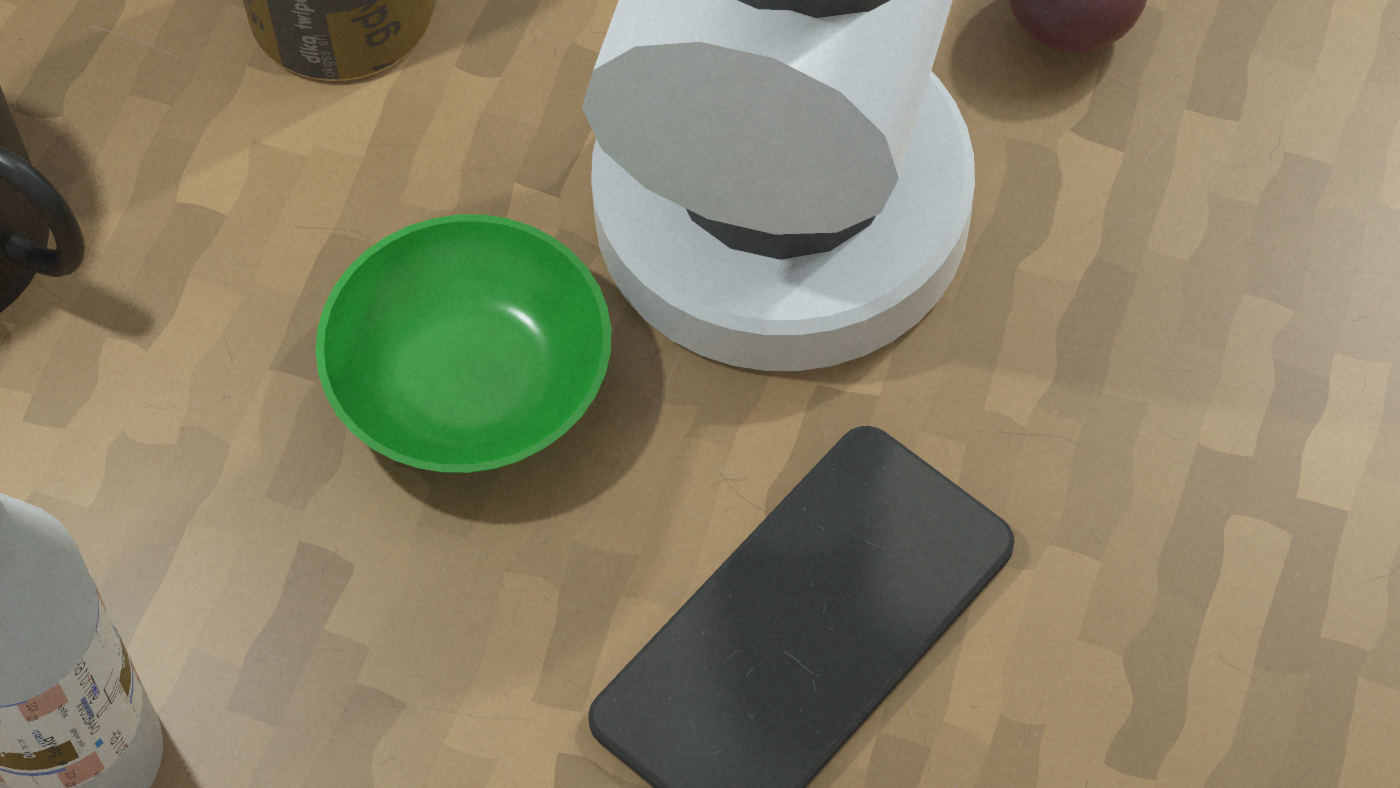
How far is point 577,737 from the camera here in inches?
40.26

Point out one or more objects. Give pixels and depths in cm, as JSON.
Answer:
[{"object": "bowl", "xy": [463, 343], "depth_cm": 109.3}]

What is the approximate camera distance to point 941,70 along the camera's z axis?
3.778 ft

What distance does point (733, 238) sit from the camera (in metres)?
1.067

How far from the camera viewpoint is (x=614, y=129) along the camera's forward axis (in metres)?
0.991

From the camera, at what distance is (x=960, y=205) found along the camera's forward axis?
108.2 cm

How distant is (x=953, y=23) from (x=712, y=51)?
0.820ft

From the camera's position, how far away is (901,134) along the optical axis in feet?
3.165

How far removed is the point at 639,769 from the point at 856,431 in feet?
0.494

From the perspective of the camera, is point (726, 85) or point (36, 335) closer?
point (726, 85)

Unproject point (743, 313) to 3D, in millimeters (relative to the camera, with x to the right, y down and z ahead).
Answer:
(16, -29, 1061)

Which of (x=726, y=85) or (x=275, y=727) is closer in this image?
(x=726, y=85)

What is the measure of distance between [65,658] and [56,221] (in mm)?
197

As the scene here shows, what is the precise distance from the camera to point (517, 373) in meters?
1.086

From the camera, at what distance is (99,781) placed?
3.216 feet

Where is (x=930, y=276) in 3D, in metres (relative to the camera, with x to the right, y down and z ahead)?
(0.084, -0.043, 1.072)

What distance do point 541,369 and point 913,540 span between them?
0.501ft
